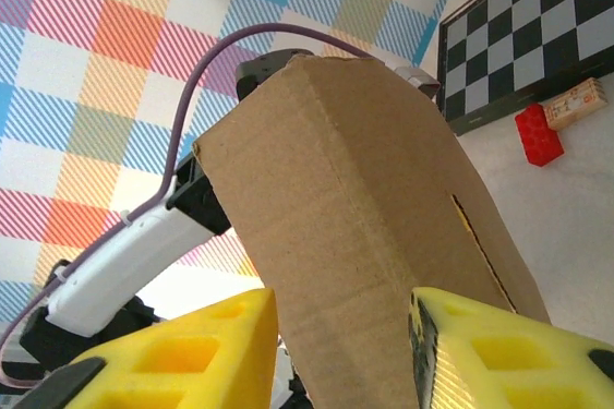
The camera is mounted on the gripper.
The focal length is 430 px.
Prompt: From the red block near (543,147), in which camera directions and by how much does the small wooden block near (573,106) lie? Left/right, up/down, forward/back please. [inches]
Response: right: 0.9 in, up: 1.7 in, back: 0.6 in

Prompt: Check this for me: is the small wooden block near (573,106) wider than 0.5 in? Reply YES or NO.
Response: YES

